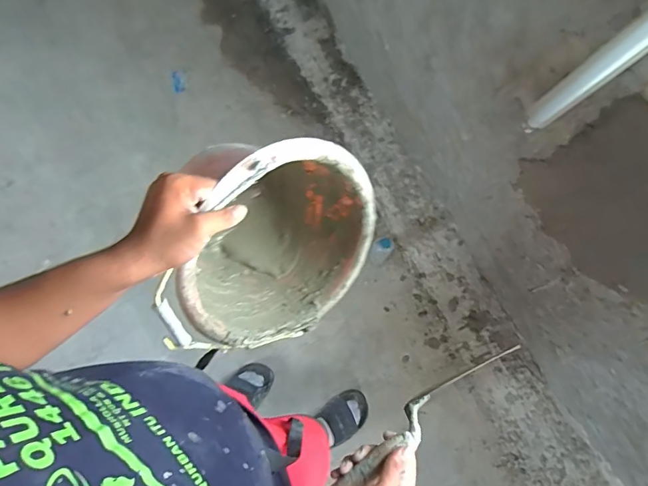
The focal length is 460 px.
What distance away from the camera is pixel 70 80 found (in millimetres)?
1728

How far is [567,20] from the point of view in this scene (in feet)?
2.579

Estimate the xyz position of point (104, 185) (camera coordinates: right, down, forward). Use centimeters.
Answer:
(-82.3, -21.6, 171.0)

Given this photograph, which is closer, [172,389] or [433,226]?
[172,389]

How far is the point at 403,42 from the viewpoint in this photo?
53.75 inches

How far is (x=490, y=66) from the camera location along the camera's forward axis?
103.0 centimetres

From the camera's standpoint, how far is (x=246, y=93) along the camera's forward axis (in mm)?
1754

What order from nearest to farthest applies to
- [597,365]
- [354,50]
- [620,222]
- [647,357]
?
[620,222] < [647,357] < [597,365] < [354,50]

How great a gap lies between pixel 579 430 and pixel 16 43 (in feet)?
7.909

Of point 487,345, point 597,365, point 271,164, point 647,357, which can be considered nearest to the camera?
point 271,164

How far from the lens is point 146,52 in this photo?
1.766 meters

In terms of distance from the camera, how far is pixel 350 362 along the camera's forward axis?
60.37 inches

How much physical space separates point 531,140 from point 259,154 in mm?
741

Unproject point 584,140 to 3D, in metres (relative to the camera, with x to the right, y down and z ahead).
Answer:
(0.500, -0.196, 0.875)

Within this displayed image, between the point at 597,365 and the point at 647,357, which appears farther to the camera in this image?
the point at 597,365

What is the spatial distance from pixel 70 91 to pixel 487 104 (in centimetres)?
150.8

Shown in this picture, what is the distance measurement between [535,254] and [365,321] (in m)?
0.616

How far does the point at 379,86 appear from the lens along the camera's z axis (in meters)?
1.646

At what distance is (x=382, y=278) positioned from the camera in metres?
1.613

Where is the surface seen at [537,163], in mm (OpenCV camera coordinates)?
(481, -179, 1029)

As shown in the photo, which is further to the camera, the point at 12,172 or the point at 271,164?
the point at 12,172

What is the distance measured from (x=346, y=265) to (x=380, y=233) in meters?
0.967

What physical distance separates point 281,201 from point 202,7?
1.447 metres
